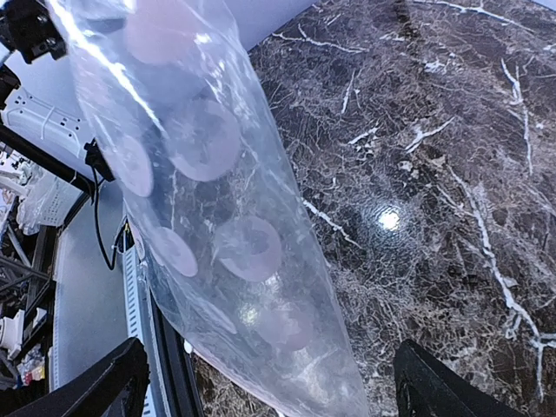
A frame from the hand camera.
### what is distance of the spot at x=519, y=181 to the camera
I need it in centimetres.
21

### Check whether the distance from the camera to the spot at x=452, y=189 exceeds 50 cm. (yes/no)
No

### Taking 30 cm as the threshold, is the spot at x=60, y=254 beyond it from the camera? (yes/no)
Yes

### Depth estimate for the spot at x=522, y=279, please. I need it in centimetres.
18

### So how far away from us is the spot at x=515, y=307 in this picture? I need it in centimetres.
17

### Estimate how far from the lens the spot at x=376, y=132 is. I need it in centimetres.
32

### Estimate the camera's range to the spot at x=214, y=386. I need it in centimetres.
29

